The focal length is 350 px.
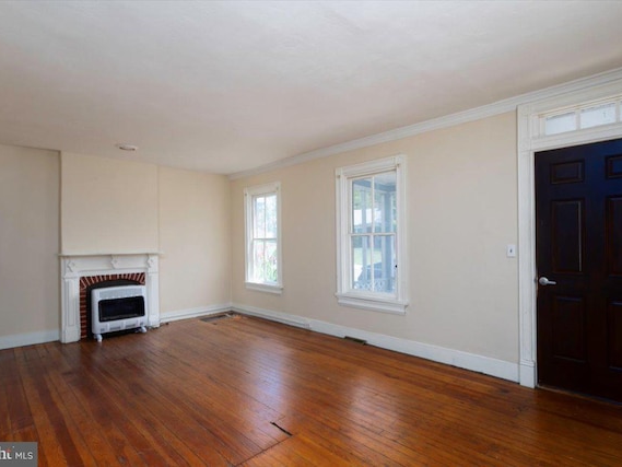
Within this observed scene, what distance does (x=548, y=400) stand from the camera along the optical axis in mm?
2830

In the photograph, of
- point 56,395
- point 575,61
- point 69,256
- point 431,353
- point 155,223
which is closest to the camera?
point 575,61

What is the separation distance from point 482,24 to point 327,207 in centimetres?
305

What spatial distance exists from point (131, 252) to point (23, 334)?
5.36 feet

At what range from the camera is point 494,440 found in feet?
7.53

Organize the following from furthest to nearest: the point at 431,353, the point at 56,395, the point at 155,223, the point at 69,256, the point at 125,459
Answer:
1. the point at 155,223
2. the point at 69,256
3. the point at 431,353
4. the point at 56,395
5. the point at 125,459

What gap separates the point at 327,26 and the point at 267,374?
304cm

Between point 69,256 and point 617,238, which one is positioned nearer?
point 617,238

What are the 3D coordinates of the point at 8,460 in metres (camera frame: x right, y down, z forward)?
(-1.91, 1.43, 2.20)

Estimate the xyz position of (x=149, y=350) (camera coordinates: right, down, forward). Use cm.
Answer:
(-199, 144, 429)

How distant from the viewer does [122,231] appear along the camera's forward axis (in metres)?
5.31

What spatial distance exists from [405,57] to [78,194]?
4.69 meters

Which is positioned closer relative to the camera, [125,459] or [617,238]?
[125,459]

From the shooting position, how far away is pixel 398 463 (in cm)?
208

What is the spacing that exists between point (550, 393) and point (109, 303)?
17.4 ft

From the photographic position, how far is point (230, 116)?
353 centimetres

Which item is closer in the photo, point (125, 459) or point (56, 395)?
point (125, 459)

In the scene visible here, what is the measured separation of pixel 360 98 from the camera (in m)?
3.16

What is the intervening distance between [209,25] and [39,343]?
4.73 meters

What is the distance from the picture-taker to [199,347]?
4390 mm

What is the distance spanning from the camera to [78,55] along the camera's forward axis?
2.33 metres

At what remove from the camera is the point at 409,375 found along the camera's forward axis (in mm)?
3387

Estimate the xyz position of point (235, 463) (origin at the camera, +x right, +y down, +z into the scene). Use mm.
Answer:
(-454, 1384, 2104)
